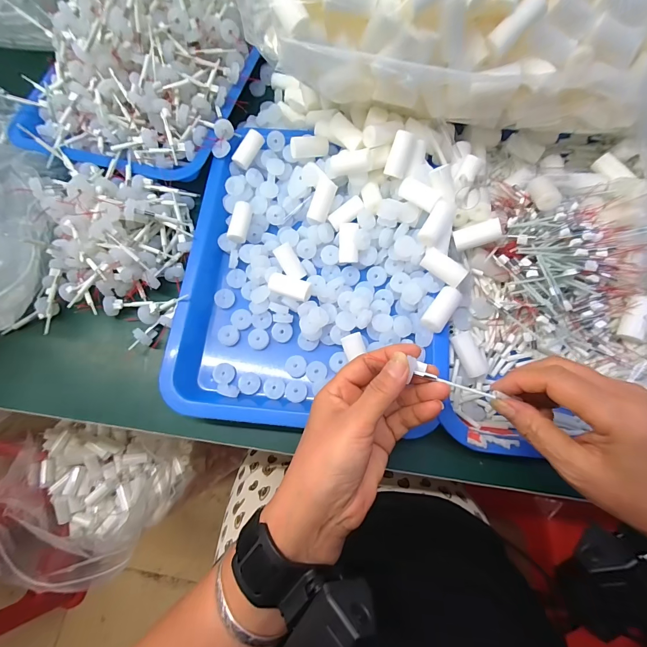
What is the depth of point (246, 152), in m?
0.361
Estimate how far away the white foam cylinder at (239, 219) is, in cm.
35.2
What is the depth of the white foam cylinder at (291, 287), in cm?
32.5
